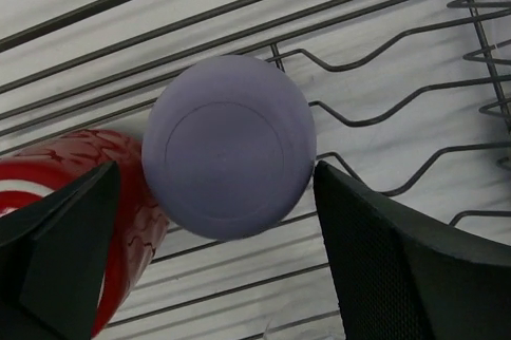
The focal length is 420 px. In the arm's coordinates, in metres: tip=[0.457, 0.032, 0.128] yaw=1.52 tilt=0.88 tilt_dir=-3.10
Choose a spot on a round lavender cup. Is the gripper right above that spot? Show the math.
Round lavender cup: pixel (231, 136)
Where the gripper would land: (213, 164)
Offset right in the image ~ 0.008 m
Offset up in the image ~ 0.010 m
Image right, in the arm's axes = (cos(yaw), sin(yaw)) = (cos(1.52), sin(1.52)) = (0.051, 0.999)
Image up, in the arm's axes = (-sin(yaw), cos(yaw)) = (-0.999, 0.051)
Move = offset right * image right + offset up * image up = 0.008 * (0.051, 0.999) + 0.010 * (-0.999, 0.051) = (-0.010, 0.009) m
Target = tip + move = (0.457, 0.032) + (-0.010, 0.009) = (0.447, 0.041) m
Length of the move = sqrt((-0.010)**2 + 0.009**2) = 0.013 m
Lined up (within 0.02 m)? 0.013 < 0.02, so yes
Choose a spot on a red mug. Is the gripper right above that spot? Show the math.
Red mug: pixel (13, 182)
Where the gripper would land: (213, 164)
Offset right in the image ~ -0.076 m
Offset up in the image ~ -0.008 m
Image right, in the arm's axes = (cos(yaw), sin(yaw)) = (cos(1.52), sin(1.52)) = (0.051, 0.999)
Image up, in the arm's axes = (-sin(yaw), cos(yaw)) = (-0.999, 0.051)
Move = offset right * image right + offset up * image up = -0.076 * (0.051, 0.999) + (-0.008) * (-0.999, 0.051) = (0.004, -0.076) m
Target = tip + move = (0.457, 0.032) + (0.004, -0.076) = (0.461, -0.044) m
Length of the move = sqrt(0.004**2 + (-0.076)**2) = 0.076 m
Lined up (within 0.02 m)? 0.076 >= 0.02, so no
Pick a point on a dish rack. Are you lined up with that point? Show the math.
Dish rack: pixel (276, 41)
Where the gripper would land: (213, 164)
Offset right in the image ~ 0.026 m
Offset up in the image ~ 0.061 m
Image right, in the arm's axes = (cos(yaw), sin(yaw)) = (cos(1.52), sin(1.52)) = (0.051, 0.999)
Image up, in the arm's axes = (-sin(yaw), cos(yaw)) = (-0.999, 0.051)
Move = offset right * image right + offset up * image up = 0.026 * (0.051, 0.999) + 0.061 * (-0.999, 0.051) = (-0.060, 0.029) m
Target = tip + move = (0.457, 0.032) + (-0.060, 0.029) = (0.397, 0.061) m
Length of the move = sqrt((-0.060)**2 + 0.029**2) = 0.067 m
Lined up (within 0.02 m)? 0.067 >= 0.02, so no
